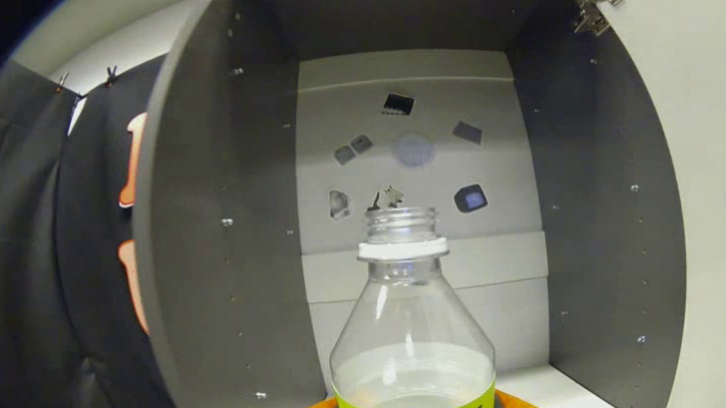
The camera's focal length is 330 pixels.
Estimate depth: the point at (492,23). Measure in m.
0.388 m
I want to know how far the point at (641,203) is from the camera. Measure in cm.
20.6 cm
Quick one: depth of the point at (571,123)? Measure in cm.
31.8 cm
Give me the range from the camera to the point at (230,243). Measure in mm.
242 mm
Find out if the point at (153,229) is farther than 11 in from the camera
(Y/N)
N
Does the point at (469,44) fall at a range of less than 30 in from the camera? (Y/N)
Y
